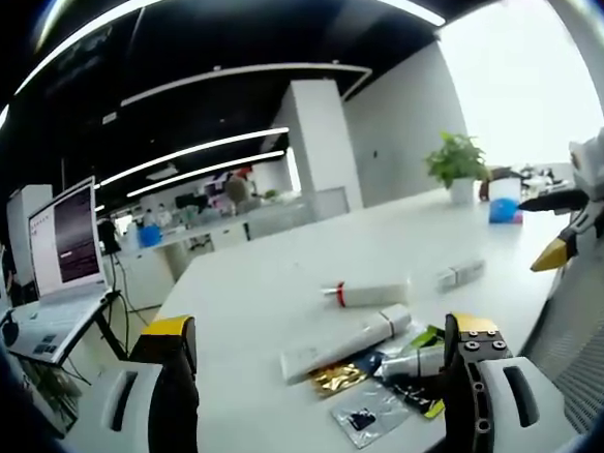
**Question:** In terms of distance to the camera, which is greater: point (289, 274) or point (324, 309)?
[A] point (289, 274)
[B] point (324, 309)
**Answer:** [A]

**Question:** How far into the scene is point (178, 182), counting from the camera?
[A] 8690 millimetres
[B] 15576 millimetres
[C] 4848 millimetres
[D] 27918 millimetres
**Answer:** [C]

**Question:** What's the distance from my viewpoint to point (402, 54)?
[A] 1961 millimetres
[B] 904 millimetres
[C] 417 millimetres
[D] 4253 millimetres
**Answer:** [A]

**Question:** what depth is point (318, 74) at
[A] 2578 millimetres
[B] 1522 millimetres
[C] 4366 millimetres
**Answer:** [A]

**Question:** How far away from the viewer does point (485, 299) sit?
[A] 244 millimetres
[B] 115 millimetres
**Answer:** [A]

**Question:** Please report the distance between the lens and point (461, 306).
[A] 501 millimetres
[B] 258 millimetres
**Answer:** [B]

**Question:** Estimate the real-world distance between point (289, 274) and point (178, 182).
[A] 5416 millimetres
[B] 8098 millimetres
[C] 18107 millimetres
[D] 12109 millimetres
**Answer:** [A]

